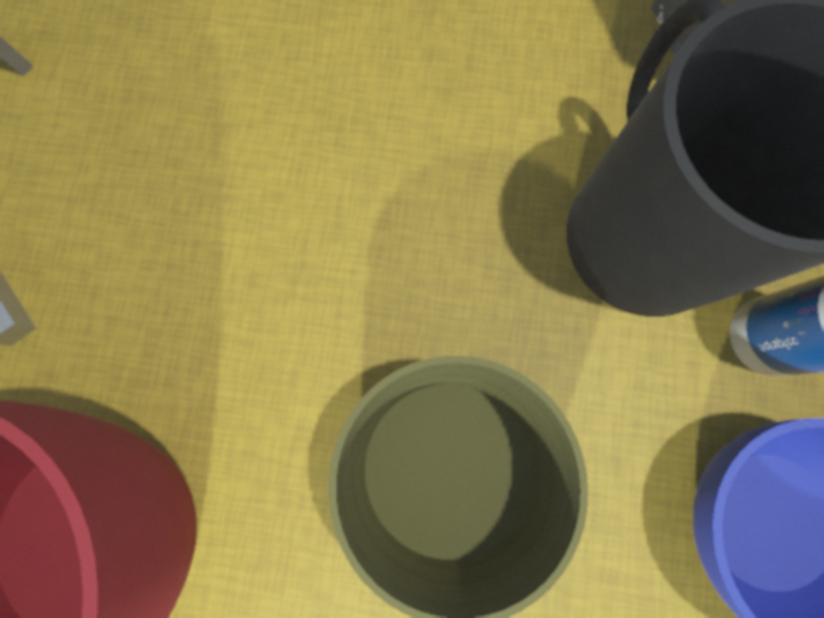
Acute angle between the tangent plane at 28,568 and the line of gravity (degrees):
90 degrees
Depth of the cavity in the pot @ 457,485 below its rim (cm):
6.1 cm
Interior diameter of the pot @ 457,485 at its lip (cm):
10.0 cm
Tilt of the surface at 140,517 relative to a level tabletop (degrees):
87 degrees
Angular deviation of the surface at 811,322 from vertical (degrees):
0 degrees
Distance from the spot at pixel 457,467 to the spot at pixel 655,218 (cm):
15.5 cm
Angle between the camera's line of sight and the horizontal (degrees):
79 degrees
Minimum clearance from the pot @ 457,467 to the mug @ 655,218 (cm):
7.1 cm
